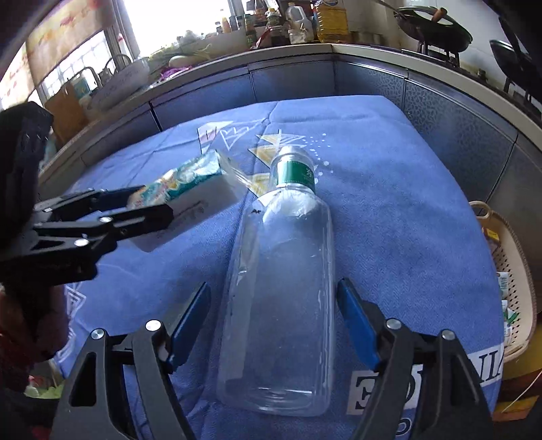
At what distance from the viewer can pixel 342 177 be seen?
0.206 m

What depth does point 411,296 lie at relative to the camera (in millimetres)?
134

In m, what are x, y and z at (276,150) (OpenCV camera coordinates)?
(0.004, -0.104, 0.252)

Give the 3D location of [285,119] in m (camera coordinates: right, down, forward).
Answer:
(0.020, -0.185, 0.310)

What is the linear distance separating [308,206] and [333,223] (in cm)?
6.5

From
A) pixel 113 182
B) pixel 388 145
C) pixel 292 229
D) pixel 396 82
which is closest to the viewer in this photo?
pixel 292 229

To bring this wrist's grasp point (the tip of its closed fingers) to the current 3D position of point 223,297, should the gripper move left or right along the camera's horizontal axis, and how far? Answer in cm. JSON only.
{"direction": "left", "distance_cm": 4.3}

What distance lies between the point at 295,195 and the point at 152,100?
0.747 metres

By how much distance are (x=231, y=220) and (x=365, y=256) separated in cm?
13.5

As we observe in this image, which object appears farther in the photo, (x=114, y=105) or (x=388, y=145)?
(x=114, y=105)

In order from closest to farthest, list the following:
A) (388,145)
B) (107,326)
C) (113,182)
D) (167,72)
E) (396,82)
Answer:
(107,326) → (388,145) → (113,182) → (396,82) → (167,72)

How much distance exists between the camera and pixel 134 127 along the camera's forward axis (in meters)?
0.577

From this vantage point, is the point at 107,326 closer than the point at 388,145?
Yes

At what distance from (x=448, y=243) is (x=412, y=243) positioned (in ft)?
0.130

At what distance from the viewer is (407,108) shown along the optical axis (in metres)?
0.474

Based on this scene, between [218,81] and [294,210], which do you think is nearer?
[294,210]

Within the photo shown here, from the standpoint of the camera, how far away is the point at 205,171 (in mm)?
133

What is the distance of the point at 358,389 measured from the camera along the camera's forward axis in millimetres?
102

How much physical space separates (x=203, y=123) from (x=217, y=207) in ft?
1.138

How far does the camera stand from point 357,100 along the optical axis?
0.326 metres

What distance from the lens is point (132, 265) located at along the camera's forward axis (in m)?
0.205

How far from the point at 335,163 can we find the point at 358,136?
7.6cm

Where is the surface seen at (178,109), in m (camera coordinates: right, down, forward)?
(-0.345, -0.448, 0.610)

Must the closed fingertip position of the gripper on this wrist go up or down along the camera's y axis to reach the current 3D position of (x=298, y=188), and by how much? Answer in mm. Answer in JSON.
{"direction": "up", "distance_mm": 67}

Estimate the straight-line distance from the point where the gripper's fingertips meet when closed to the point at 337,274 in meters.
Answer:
0.060

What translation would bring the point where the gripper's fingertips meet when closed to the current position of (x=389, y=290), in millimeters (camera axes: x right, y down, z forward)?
(92, 11, 13)

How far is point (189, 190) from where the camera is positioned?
0.421ft
